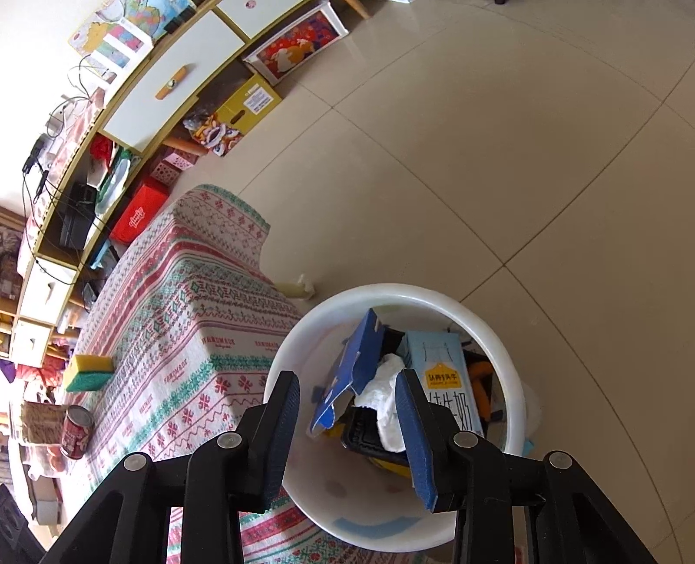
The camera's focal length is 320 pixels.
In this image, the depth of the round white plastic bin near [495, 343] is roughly 17.3 cm.
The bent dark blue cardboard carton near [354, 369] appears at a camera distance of 20.9 cm.
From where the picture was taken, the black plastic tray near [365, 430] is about 23.5 cm away.
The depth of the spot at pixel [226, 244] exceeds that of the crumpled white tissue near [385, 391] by 26.1 cm.
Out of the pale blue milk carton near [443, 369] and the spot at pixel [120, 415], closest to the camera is the pale blue milk carton near [443, 369].
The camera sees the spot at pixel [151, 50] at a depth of 58.0 cm.
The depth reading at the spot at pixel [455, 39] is 64.5 cm.
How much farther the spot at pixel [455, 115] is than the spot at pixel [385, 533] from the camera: 40.8 cm.
